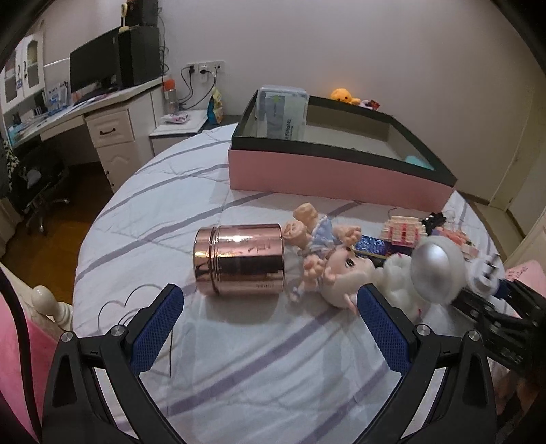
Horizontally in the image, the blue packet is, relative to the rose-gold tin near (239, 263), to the right.
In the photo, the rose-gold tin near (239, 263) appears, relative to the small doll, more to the left.
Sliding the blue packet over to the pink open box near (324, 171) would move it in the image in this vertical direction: up.
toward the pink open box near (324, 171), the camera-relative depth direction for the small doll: farther
